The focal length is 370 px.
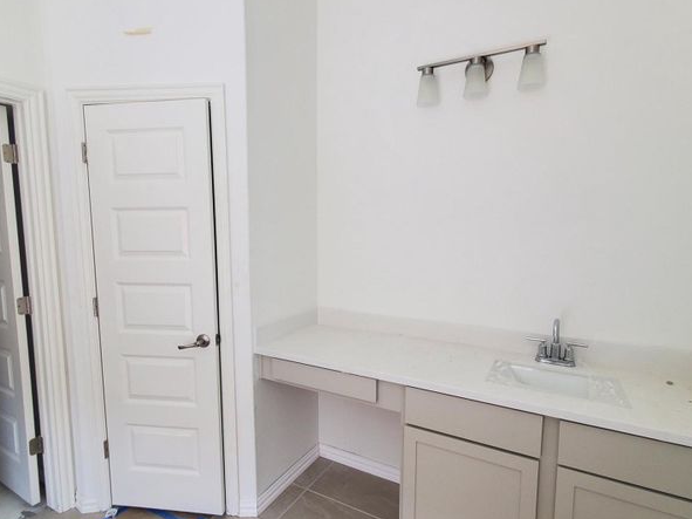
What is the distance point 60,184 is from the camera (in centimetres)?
188

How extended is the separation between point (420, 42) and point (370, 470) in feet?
8.27

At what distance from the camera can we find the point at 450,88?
1.93 meters

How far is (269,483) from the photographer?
2.08 m

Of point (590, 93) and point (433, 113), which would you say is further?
point (433, 113)

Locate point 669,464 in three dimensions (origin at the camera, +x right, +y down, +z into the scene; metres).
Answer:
(0.99, 0.63, 1.11)

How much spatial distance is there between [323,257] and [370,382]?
0.96 metres

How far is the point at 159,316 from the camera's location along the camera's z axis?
187cm

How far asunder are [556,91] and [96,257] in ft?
7.73

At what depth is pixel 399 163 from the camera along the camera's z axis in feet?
6.87

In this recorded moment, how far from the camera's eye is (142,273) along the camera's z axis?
1.86 meters

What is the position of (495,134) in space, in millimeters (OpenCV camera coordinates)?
(748, -622, 1844)

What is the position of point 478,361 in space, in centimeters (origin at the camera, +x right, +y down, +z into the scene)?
(62, 48, 172)

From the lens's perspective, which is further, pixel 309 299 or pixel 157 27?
pixel 309 299

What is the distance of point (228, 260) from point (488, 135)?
144 cm

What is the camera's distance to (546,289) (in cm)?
178

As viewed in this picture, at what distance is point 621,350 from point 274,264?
1.71 m

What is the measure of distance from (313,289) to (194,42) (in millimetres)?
1441

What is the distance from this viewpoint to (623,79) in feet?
5.17

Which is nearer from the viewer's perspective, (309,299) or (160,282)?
(160,282)

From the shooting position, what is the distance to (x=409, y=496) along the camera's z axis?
1570 mm
